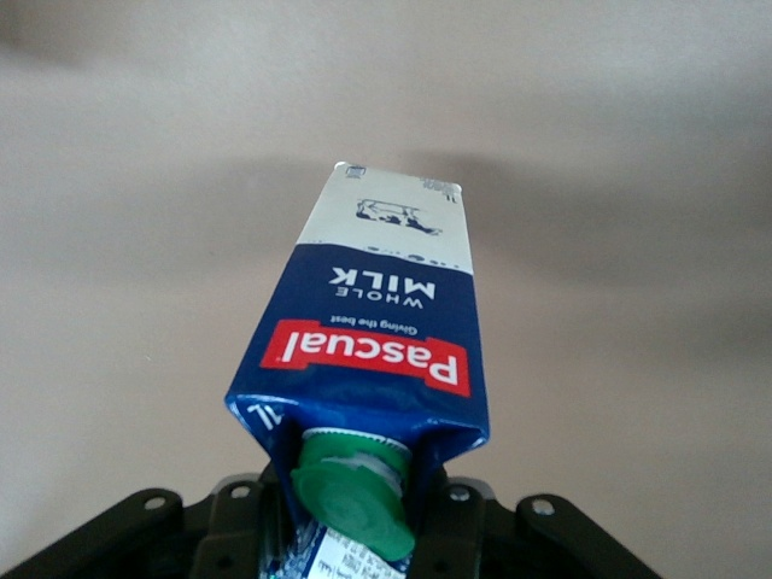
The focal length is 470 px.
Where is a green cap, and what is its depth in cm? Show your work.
Pixel: (352, 490)
Edges: (292, 479), (403, 504)
Size in the image = √((403 − 292)² + (504 − 479)²) = 114 px
Physical size ≈ 2.7 cm
Distance from the camera = focal length × physical size / size in the image = 470 × 2.7 / 114 = 11.1 cm
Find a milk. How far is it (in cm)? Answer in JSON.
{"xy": [368, 326], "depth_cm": 12.4}
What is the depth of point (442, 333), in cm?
12.7
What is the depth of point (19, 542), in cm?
65.4
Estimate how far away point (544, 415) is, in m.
0.529
